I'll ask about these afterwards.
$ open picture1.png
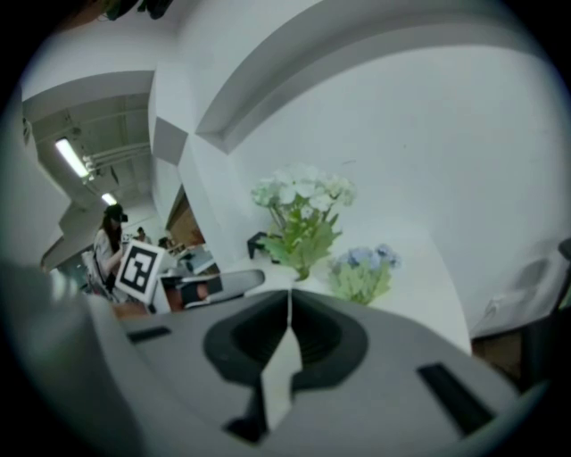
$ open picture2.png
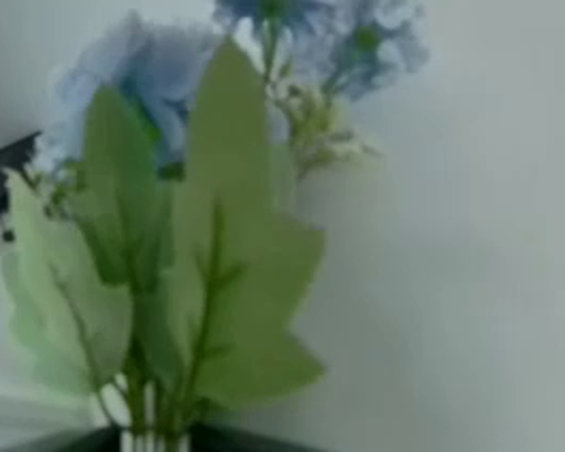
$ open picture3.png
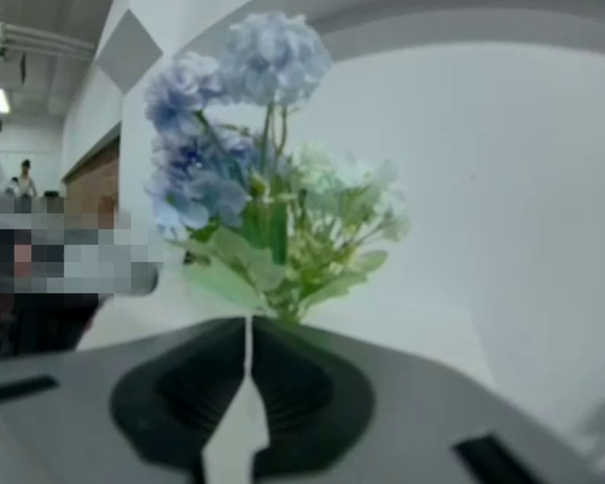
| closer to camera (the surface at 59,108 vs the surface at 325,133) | The surface at 325,133 |
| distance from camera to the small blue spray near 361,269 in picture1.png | 9 inches |
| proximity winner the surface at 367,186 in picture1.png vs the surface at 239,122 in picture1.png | The surface at 367,186 in picture1.png |
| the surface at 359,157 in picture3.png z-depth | 18 inches |
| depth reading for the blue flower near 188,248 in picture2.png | 3 inches |
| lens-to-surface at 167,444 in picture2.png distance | 3 inches |
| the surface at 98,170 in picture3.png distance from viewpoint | 55 inches |
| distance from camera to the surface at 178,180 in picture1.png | 42 inches |
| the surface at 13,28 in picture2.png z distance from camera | 9 inches |
